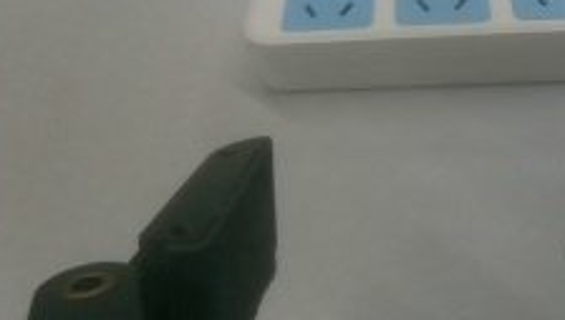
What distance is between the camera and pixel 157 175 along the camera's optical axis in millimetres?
217

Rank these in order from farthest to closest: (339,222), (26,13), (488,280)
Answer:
(26,13), (339,222), (488,280)

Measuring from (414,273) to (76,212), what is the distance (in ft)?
0.408

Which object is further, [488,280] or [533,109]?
[533,109]

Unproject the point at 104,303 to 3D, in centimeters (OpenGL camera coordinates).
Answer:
(-2.0, -1.6, -6.8)

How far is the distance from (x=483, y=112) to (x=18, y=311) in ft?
0.570

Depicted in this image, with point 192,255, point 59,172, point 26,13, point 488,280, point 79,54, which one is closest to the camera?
point 192,255

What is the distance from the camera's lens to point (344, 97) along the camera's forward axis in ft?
0.712

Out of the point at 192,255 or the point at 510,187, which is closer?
the point at 192,255

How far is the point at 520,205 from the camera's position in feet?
0.573

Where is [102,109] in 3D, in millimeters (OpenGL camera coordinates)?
(-73, 21, -242)

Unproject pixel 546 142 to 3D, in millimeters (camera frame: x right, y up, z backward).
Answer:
(95, 6, -185)

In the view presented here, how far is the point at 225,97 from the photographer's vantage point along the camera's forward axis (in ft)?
0.759

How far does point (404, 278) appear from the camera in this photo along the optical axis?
0.172m

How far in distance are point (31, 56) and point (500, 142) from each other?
21.2 cm

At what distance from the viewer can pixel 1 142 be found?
0.244 metres

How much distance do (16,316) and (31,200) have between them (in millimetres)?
45

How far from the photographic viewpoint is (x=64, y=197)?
221 millimetres

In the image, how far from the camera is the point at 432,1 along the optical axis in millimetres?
194

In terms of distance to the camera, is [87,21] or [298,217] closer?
[298,217]

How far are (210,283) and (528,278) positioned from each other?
0.125 metres

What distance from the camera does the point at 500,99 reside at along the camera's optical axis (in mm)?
199

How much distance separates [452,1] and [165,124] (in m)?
0.123
